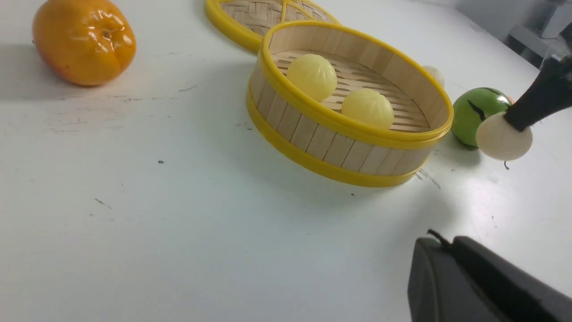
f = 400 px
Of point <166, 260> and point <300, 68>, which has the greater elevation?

point <300, 68>

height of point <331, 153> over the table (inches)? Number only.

1.0

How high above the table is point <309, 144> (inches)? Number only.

1.0

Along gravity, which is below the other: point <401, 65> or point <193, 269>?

point <193, 269>

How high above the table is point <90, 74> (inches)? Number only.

0.9

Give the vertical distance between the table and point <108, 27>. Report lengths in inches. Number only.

2.3

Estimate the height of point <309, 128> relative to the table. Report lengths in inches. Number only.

1.6

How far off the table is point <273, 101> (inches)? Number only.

1.6

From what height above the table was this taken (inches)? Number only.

9.3

